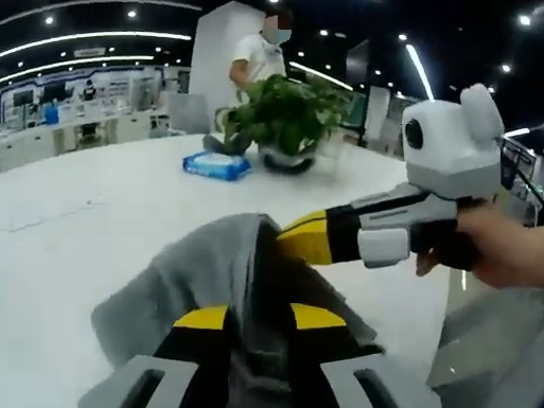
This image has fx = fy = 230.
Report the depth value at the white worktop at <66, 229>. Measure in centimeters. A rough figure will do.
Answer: 27 centimeters.
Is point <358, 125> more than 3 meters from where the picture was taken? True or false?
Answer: False.
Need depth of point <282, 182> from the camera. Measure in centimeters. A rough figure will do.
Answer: 60 centimeters.
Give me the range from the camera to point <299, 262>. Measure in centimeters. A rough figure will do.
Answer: 15 centimeters.
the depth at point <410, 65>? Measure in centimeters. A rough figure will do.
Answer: 345 centimeters.
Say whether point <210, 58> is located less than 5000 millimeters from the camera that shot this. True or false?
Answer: True.
